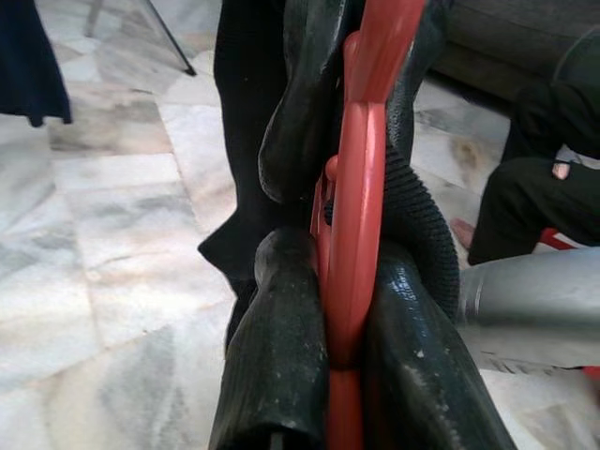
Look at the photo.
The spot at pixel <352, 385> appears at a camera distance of 6 centimetres.
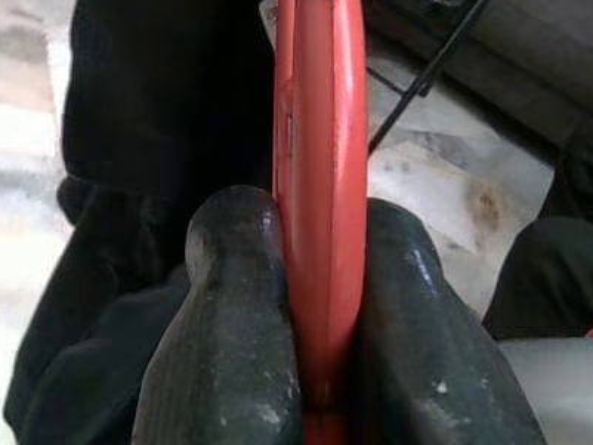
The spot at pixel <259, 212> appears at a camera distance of 8 centimetres.
